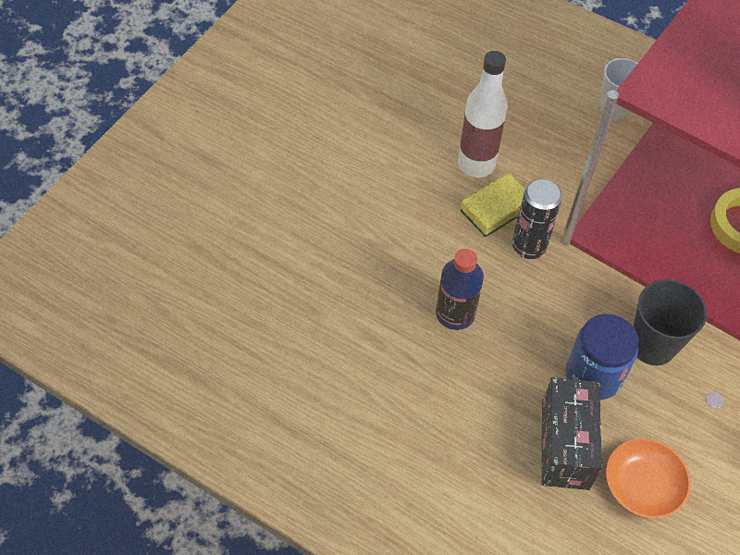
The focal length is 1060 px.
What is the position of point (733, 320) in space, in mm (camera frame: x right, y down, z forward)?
(520, 61, 1519)

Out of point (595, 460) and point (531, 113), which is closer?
point (595, 460)

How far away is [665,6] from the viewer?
10.496 feet

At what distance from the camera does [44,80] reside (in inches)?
117.04

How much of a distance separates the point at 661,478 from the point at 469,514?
0.260m

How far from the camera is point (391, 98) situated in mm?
1743

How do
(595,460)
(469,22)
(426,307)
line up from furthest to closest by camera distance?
(469,22)
(426,307)
(595,460)

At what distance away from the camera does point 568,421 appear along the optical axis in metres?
1.358

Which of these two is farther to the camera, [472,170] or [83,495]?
[83,495]

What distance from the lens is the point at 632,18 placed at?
10.387 ft

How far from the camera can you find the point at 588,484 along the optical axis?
1.372 meters

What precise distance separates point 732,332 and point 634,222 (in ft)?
0.722

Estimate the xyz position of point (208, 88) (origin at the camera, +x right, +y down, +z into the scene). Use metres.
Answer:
(-0.265, -0.310, 1.744)

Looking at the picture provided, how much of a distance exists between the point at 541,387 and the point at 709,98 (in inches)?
17.37

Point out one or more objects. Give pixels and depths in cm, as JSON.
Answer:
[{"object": "cup", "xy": [668, 317], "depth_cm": 149.7}, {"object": "can", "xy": [536, 218], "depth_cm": 149.0}]

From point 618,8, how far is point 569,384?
2091mm

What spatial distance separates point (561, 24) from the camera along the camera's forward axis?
6.051ft

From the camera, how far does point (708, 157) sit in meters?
1.678
